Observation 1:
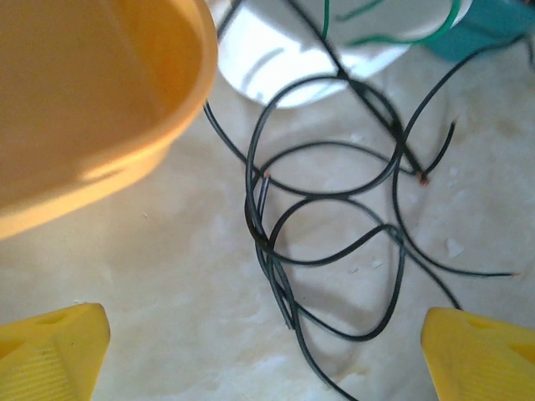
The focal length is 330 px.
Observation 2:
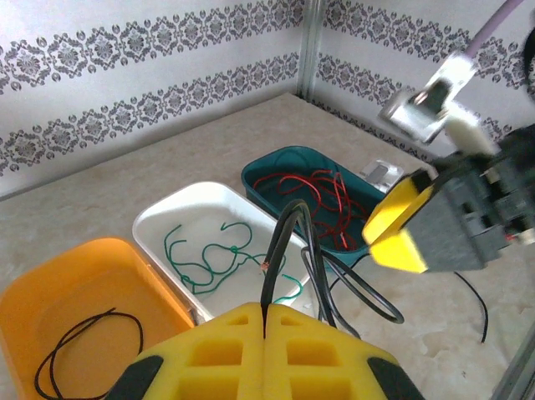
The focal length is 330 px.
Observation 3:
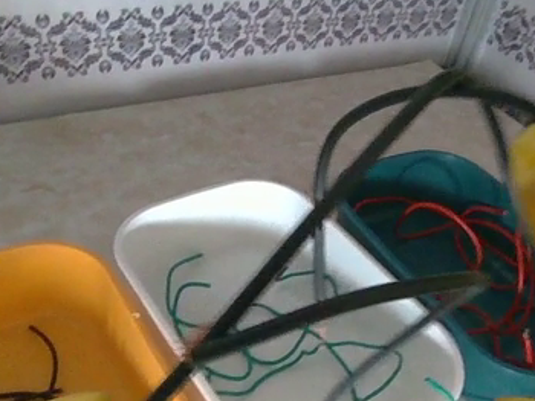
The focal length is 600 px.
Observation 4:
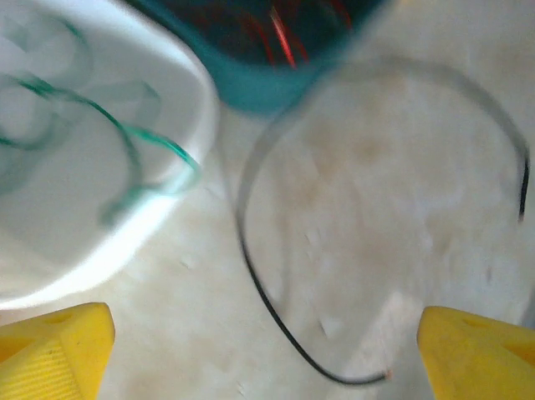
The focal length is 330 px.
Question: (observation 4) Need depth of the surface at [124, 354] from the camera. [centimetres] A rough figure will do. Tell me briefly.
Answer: Depth: 19cm.

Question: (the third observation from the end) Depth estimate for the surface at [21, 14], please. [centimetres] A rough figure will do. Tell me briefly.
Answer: That's 48cm.

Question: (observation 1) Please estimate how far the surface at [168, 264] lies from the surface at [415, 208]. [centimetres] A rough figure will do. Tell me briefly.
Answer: That's roughly 16cm.

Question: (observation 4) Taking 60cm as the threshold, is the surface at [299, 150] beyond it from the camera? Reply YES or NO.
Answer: NO.

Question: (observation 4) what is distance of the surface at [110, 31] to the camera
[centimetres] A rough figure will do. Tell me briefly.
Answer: Its depth is about 21cm.

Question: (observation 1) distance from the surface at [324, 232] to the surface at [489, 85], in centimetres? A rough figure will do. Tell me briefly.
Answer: Somewhere around 22cm.

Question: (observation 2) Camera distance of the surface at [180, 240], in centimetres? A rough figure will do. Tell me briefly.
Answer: Looks like 51cm.

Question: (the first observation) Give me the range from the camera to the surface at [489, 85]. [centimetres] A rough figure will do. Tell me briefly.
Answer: Looks like 28cm.

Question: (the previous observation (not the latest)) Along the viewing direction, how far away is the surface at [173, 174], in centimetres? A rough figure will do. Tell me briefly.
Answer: Around 60cm.

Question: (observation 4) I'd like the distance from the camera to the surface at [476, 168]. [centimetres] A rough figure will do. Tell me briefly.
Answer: I'd say 25cm.

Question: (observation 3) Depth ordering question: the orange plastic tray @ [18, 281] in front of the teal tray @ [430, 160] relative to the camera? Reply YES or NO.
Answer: YES.

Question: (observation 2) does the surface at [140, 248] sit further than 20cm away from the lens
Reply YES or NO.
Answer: YES.

